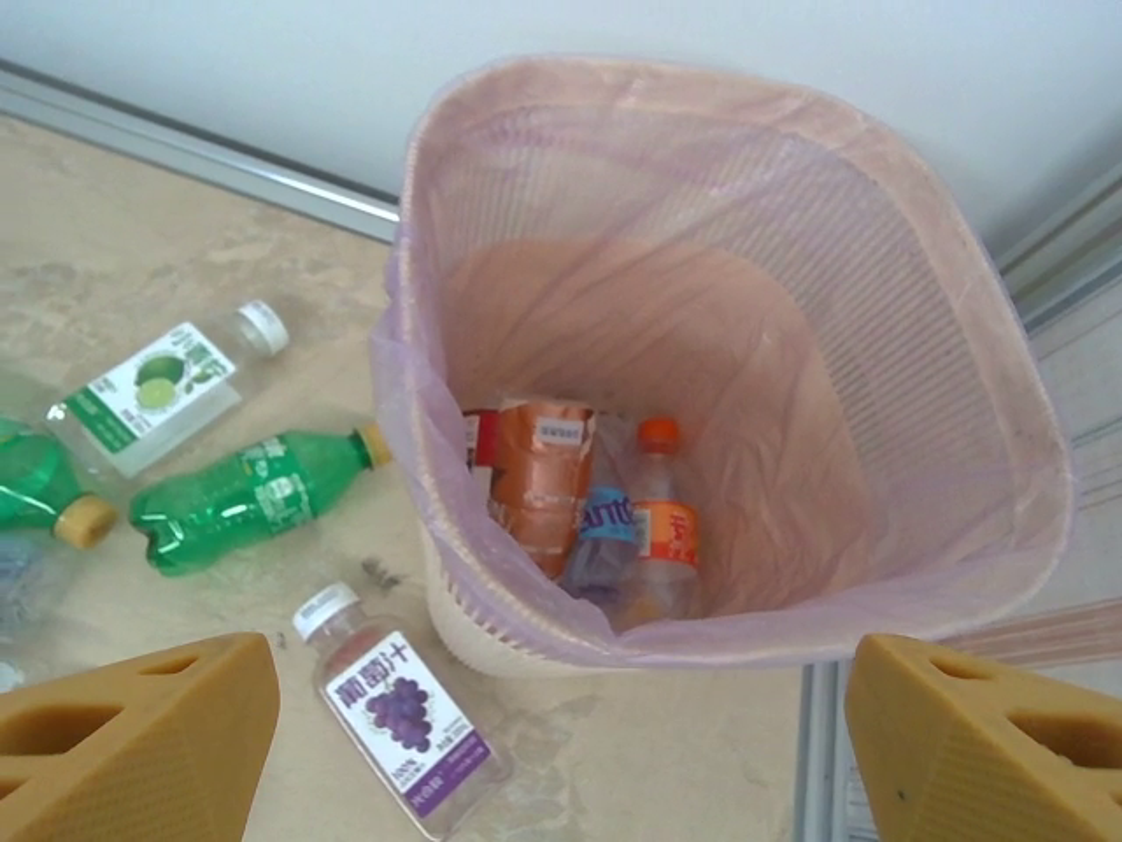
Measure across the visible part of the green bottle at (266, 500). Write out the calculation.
Real size ~ 5.6 cm
Edge pixels: (243, 450), (280, 531)
Size in the image = sqrt((280 - 243)**2 + (531 - 450)**2) = 89 px
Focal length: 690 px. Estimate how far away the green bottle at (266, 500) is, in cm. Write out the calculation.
Distance from the camera = focal length * real size / size in the image = 690 * 5.6 / 89 = 43.4 cm
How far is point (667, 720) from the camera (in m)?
0.476
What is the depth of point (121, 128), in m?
0.587
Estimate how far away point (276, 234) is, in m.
0.574
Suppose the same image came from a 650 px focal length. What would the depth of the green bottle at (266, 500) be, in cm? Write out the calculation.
Distance from the camera = focal length * real size / size in the image = 650 * 5.6 / 89 = 40.9 cm
